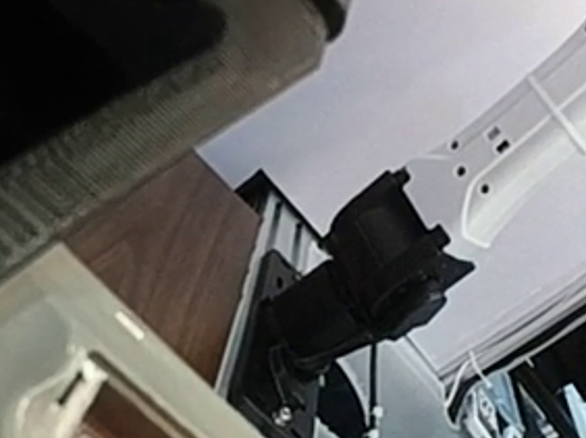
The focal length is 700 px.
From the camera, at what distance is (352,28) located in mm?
628

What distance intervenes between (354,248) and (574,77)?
6.81 inches

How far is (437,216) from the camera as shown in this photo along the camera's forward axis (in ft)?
1.37

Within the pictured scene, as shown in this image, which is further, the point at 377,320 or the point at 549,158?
the point at 377,320

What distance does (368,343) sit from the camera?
0.46 m

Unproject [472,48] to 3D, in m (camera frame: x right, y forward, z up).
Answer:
(0.169, 0.625, 0.156)

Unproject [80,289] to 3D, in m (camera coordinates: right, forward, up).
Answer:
(-0.026, 0.083, -0.009)

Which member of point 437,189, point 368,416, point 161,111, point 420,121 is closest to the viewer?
point 161,111

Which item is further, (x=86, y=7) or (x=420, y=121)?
(x=420, y=121)

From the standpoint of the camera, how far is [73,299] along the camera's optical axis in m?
0.08

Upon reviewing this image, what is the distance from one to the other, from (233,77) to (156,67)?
0.01 m

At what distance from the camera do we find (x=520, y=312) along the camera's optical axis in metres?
0.71

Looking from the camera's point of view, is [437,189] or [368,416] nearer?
[437,189]

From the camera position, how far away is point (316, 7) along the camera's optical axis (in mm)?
95

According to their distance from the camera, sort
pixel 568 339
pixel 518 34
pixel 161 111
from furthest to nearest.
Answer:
1. pixel 568 339
2. pixel 518 34
3. pixel 161 111

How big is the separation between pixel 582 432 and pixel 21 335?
1320mm

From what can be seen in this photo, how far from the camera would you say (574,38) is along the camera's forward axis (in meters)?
0.38

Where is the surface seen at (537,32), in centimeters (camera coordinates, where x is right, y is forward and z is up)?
(23.0, 61.2, 17.2)

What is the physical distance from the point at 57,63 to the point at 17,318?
4.0cm

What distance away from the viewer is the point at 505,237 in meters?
0.68

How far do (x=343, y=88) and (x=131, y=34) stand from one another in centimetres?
57.8

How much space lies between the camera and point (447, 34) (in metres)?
0.62

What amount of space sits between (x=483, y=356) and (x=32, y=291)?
27.94 inches
